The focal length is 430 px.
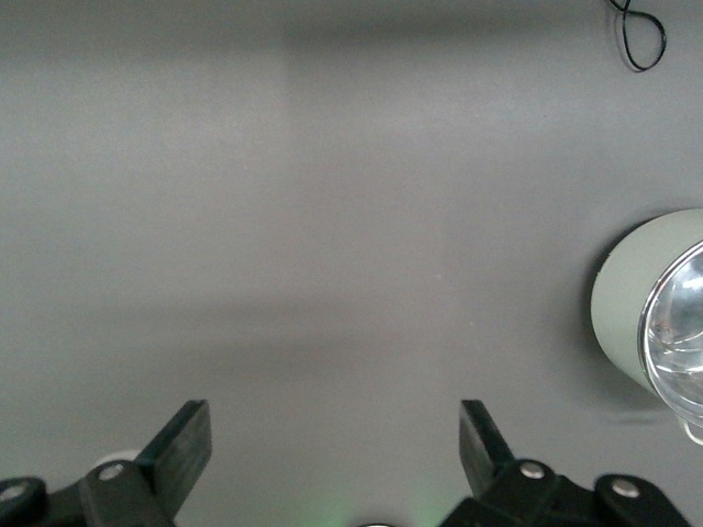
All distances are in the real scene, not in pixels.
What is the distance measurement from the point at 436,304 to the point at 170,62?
1.605 feet

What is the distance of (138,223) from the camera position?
60.7 centimetres

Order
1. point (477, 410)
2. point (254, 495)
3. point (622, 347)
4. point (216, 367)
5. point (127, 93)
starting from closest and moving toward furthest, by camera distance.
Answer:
point (477, 410) → point (622, 347) → point (127, 93) → point (216, 367) → point (254, 495)

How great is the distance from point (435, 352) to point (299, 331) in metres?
0.203

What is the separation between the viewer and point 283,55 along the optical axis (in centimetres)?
55.0

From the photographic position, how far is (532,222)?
578 mm

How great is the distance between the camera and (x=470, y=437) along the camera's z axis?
0.133m

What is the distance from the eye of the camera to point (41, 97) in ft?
1.891

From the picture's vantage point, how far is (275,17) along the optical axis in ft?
1.773

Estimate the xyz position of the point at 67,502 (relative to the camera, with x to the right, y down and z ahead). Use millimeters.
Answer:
(-70, 58, 103)

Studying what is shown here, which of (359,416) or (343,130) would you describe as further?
(359,416)

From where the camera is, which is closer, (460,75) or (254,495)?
(460,75)

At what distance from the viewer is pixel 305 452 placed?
67.3cm

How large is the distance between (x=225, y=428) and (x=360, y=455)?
218 mm

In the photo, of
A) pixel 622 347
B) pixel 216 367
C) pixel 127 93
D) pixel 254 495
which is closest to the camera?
pixel 622 347

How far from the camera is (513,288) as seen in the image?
599mm

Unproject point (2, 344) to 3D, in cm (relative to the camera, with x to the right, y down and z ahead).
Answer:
(-55.1, 12.4, 66.0)

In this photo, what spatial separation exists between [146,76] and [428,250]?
44.8cm

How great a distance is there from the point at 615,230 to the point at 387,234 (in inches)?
12.25

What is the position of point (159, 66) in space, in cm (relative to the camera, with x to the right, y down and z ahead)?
(-25.9, -26.4, 56.0)

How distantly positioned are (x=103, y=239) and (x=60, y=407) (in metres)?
0.295

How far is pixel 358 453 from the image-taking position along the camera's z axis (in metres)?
0.668

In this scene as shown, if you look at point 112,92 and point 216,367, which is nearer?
point 112,92
